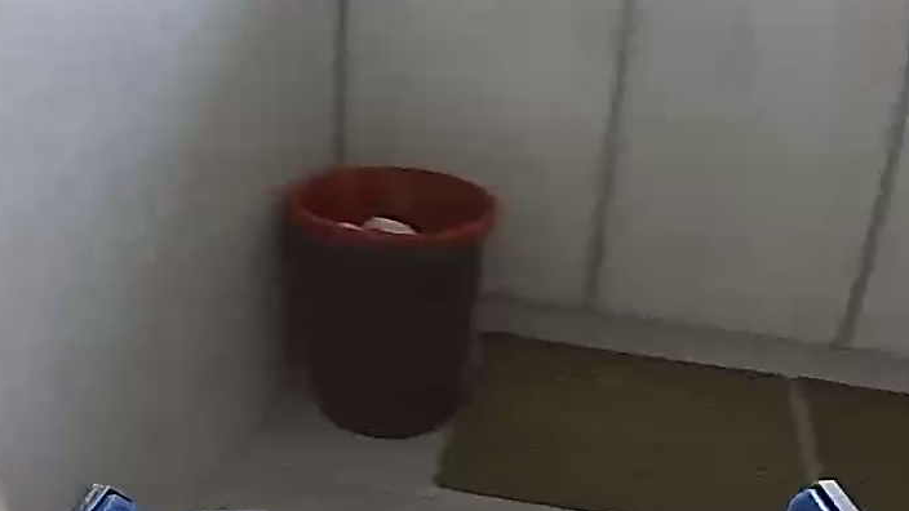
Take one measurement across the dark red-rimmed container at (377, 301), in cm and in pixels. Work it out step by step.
Real size ~ 36.1 cm
Edge pixels: (351, 429), (399, 168)
Size in the image = sqrt((399 - 351)**2 + (429 - 168)**2) = 265 px
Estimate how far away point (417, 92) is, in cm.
110.0
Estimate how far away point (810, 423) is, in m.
1.085
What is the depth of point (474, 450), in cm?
101.0
